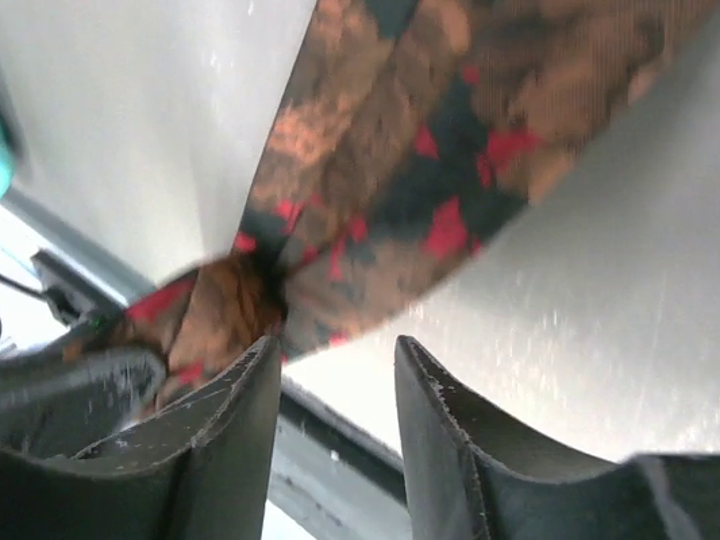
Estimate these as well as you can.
Measure how far the spot at pixel (x=431, y=208) and the spot at pixel (x=106, y=358) are from each other. Use inches. Answer in JSON.
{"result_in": 4.1}
the spot at pixel (x=512, y=303) or the spot at pixel (x=508, y=18) nearer to camera
Answer in JSON.
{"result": "spot at pixel (x=508, y=18)"}
If I'm looking through this camera, how far away is the spot at pixel (x=709, y=151), in inches? Answer in JSON.
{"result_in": 4.0}
I want to know how far the spot at pixel (x=508, y=18) is from the spot at pixel (x=512, y=303). Use inches. Answer in JSON.
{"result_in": 3.0}
What distance separates the spot at pixel (x=106, y=358) from the camera, in inches? Answer in JSON.
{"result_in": 6.0}
I want to know how far the spot at pixel (x=431, y=208) is from the camera. Use inches. Answer in JSON.
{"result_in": 5.4}
quick q: the spot at pixel (x=293, y=141) farther from cam than the spot at pixel (x=29, y=31)? Answer in JSON.
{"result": false}
